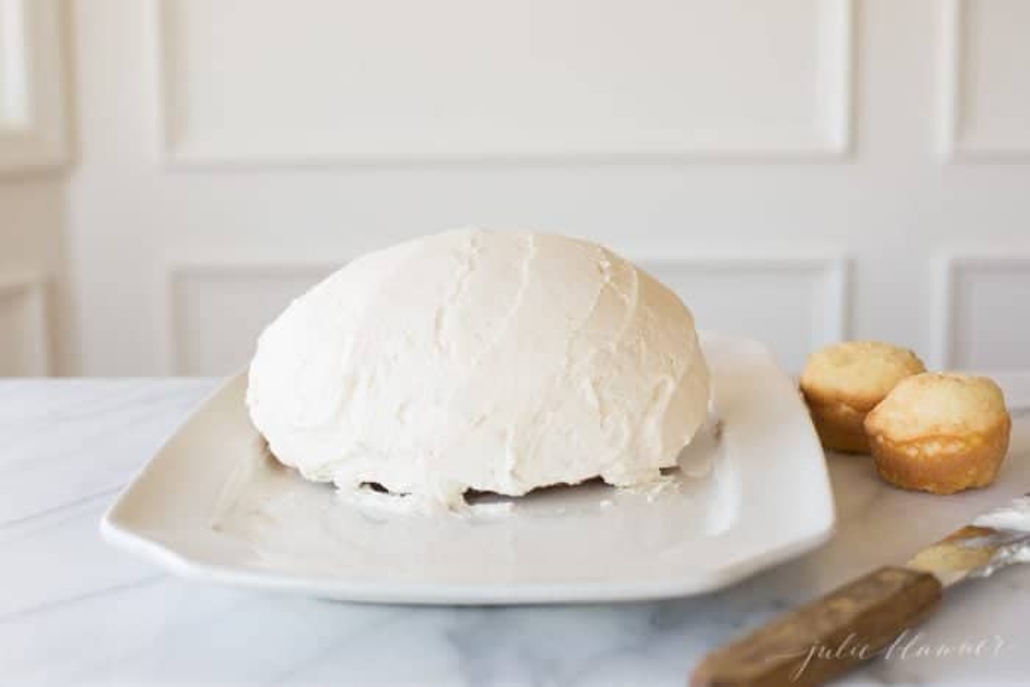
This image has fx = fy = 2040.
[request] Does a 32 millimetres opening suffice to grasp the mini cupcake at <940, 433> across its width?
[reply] nope
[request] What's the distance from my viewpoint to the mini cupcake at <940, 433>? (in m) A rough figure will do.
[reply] 0.99
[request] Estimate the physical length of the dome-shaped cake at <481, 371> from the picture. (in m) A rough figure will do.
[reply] 0.22
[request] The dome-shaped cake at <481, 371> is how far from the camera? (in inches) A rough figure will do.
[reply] 38
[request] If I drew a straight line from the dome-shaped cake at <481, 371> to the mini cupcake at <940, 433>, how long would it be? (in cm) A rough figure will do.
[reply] 22
